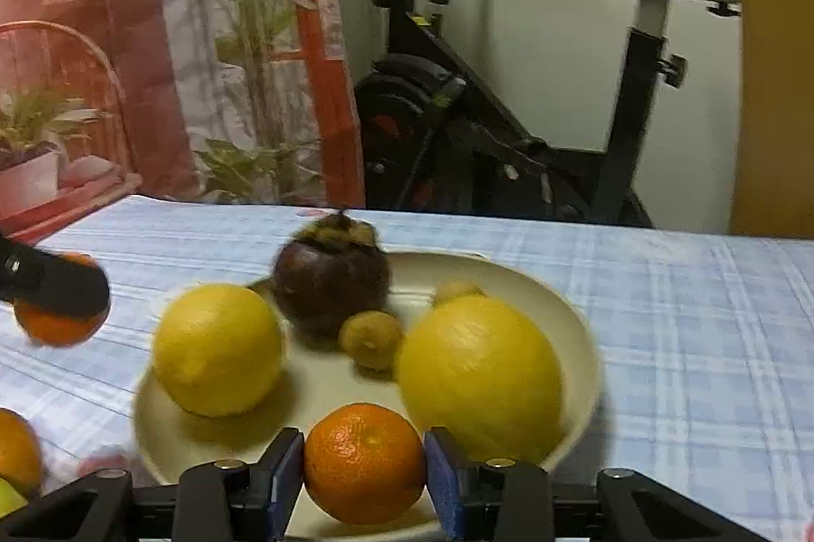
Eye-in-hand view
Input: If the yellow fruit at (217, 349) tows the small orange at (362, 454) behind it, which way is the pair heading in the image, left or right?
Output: Left.
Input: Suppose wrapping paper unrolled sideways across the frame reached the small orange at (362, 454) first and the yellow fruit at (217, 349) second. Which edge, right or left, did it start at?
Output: Right.
